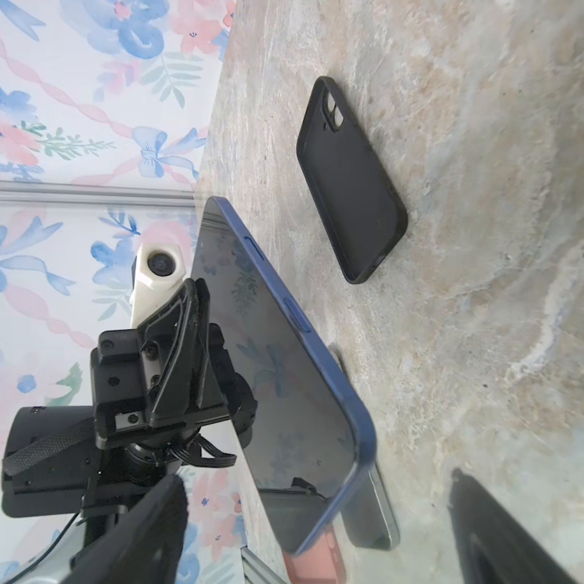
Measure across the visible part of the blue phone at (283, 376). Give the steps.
True span ≈ 14.2 cm
Edges: (212, 197), (337, 512)
Apparent span = √((337 − 212)² + (512 − 197)²) = 339 px
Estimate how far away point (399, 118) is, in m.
0.223
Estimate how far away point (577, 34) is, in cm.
13.6
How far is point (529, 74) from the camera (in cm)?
15.2
